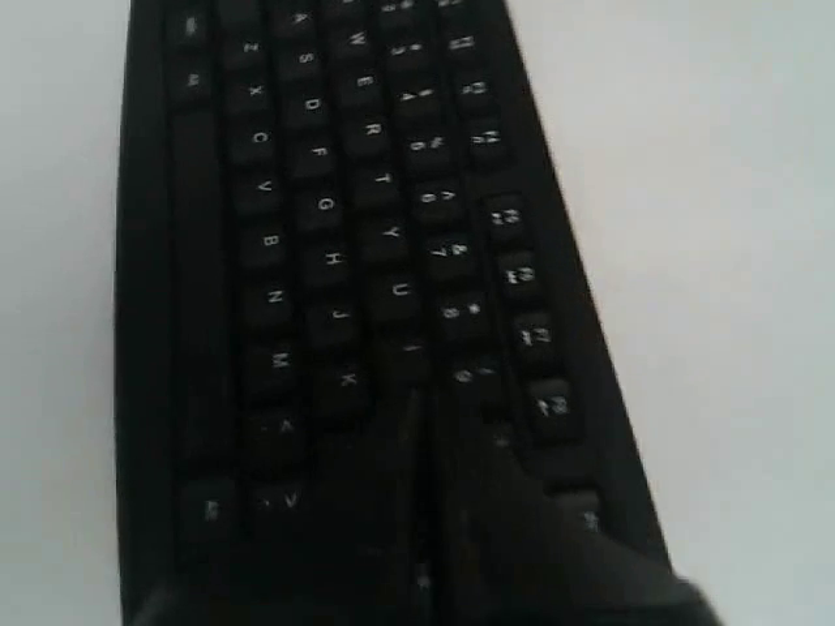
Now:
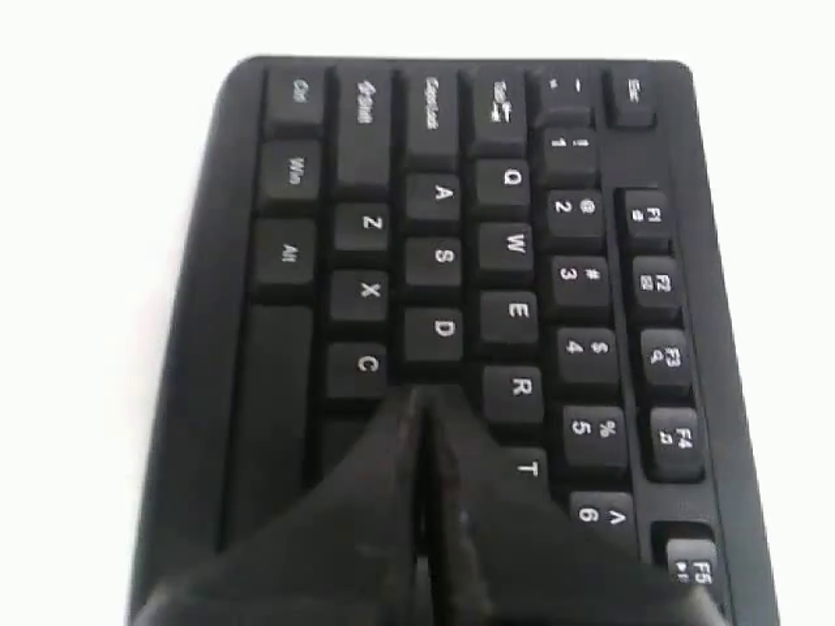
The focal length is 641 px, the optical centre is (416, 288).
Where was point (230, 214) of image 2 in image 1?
[148, 63]
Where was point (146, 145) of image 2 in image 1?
[82, 39]
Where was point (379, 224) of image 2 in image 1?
[257, 45]
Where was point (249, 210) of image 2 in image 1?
[161, 57]
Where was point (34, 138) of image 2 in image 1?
out of view
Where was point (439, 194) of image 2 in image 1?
[299, 16]
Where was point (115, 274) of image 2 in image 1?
[75, 130]
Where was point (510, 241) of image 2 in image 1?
[357, 36]
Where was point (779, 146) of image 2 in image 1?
out of view
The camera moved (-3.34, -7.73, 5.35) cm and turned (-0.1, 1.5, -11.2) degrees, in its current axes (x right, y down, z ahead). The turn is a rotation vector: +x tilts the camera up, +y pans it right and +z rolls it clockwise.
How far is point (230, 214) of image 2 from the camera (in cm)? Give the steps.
Match in image 1: (148, 63)
Lens distortion: small
With the camera's turn undone = (148, 63) rotated by (0.1, -1.5, 11.2) degrees = (178, 9)
Shift in y = 9 - 214 = -205 px
Pixels from centre = 9 - 288 = -279 px
Depth = (focal length · move down - pixels from centre · move ahead) / shift = (641 · (-7.73) - (-279) · 5.35) / (-205) = (-4954.93 - (-1492.65)) / (-205) = -3462.28 / (-205) = 16.9 cm
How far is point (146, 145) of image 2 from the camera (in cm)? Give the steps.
Match in image 1: (82, 39)
Lens distortion: small
With the camera's turn undone = (82, 39) rotated by (0.1, -1.5, 11.2) degrees = (116, -28)
Shift in y = -28 - 145 = -173 px
Pixels from centre = -28 - 288 = -316 px
Depth = (focal length · move down - pixels from centre · move ahead) / shift = (641 · (-7.73) - (-316) · 5.35) / (-173) = (-4954.93 - (-1690.6)) / (-173) = -3264.33 / (-173) = 18.9 cm
